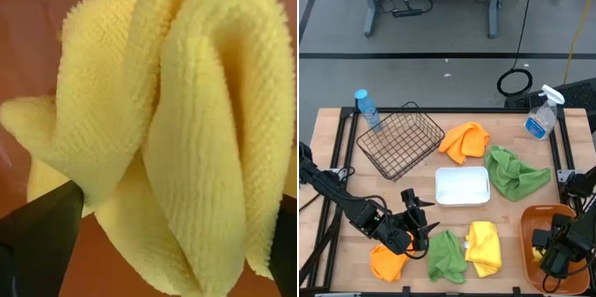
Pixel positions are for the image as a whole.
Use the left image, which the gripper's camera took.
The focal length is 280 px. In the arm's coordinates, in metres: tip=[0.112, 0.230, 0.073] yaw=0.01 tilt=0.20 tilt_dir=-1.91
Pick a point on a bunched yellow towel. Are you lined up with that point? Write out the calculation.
Bunched yellow towel: pixel (192, 134)
Where the gripper would land: (168, 190)
Error right in the image: about 0.003 m
Error up in the image: about 0.038 m
Image right, in the arm's axes = (cos(yaw), sin(yaw)) = (cos(0.01), sin(0.01)) = (1.000, 0.010)
Image up, in the arm's axes = (-sin(yaw), cos(yaw)) = (-0.010, 1.000)
Move = error right * image right + error up * image up = 0.003 * (1.000, 0.010) + 0.038 * (-0.010, 1.000) = (0.003, 0.038) m
Goal = tip + move = (0.112, 0.230) + (0.003, 0.038) = (0.115, 0.268) m
Distance to move = sqrt(0.003^2 + 0.038^2) = 0.038 m
Lined up (within 0.02 m)? 0.038 >= 0.02, so no
